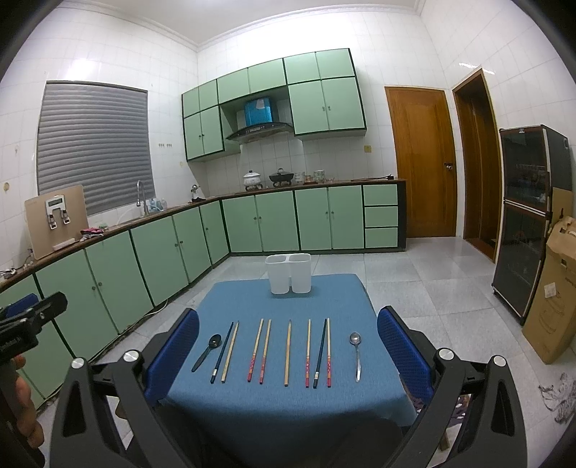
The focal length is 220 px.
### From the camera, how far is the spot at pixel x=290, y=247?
About 8.5ft.

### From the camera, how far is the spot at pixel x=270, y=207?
About 8.2ft.

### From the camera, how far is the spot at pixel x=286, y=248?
About 8.6ft.

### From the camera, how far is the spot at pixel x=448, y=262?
About 5.9ft.

